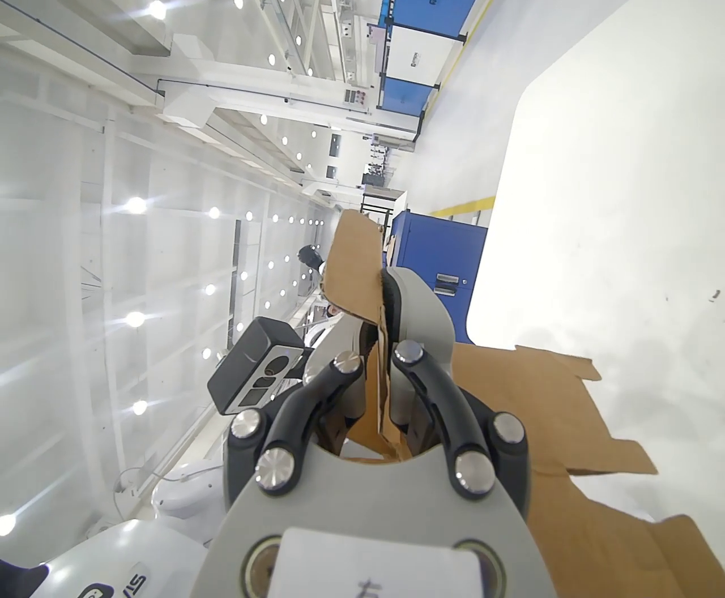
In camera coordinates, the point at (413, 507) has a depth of 53 millimeters.
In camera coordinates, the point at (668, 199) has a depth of 274 millimeters.
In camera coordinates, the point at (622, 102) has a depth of 345 millimeters.
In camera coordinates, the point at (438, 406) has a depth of 72 millimeters.
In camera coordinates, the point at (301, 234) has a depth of 7408 millimeters.
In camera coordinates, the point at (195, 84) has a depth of 3641 millimeters.
